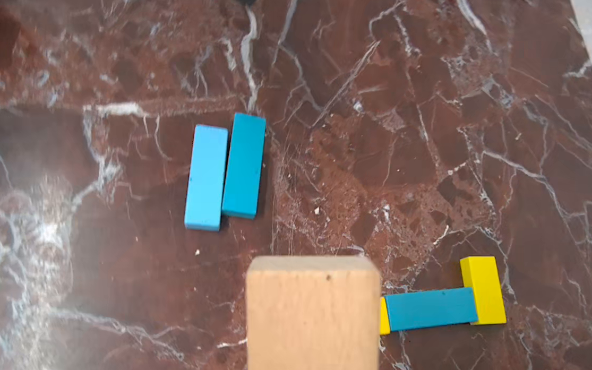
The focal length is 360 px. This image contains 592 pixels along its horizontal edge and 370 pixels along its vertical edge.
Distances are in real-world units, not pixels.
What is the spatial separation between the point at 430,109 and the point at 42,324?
1.355 feet

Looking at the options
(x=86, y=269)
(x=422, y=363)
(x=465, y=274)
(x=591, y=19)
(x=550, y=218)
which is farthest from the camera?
(x=591, y=19)

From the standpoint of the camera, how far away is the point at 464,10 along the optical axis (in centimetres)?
48.5

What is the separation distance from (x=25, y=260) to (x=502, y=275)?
0.429m

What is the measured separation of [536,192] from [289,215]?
29.2 centimetres

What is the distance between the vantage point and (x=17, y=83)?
1.081 feet

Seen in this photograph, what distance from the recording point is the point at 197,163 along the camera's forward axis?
0.320 metres

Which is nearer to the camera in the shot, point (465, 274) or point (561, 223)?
point (465, 274)

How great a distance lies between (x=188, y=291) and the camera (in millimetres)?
292

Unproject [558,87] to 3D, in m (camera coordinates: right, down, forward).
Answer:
(0.345, -0.117, 0.472)

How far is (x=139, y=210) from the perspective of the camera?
0.309 m

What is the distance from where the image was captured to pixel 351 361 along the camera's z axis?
77 mm

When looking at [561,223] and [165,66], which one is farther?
[561,223]

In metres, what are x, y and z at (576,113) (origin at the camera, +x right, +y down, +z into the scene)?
(0.364, -0.084, 0.462)

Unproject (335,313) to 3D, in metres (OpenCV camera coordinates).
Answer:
(0.009, 0.027, 0.077)

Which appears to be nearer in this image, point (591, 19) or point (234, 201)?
point (234, 201)

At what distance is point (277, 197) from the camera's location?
1.109ft

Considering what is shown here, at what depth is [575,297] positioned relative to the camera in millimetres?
363

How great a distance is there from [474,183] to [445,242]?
0.078 m

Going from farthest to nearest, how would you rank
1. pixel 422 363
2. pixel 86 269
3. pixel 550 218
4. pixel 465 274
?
pixel 550 218
pixel 465 274
pixel 422 363
pixel 86 269

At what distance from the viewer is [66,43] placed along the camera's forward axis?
1.157 feet

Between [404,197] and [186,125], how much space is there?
0.224 m

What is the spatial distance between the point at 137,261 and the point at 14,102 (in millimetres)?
167
